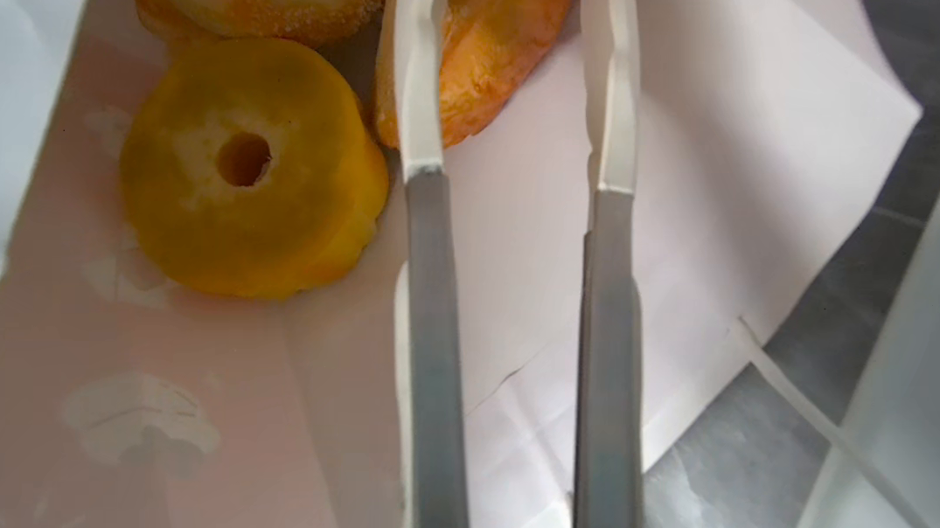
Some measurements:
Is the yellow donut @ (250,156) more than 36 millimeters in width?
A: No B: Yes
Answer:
B
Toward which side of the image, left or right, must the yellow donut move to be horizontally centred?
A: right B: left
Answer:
A
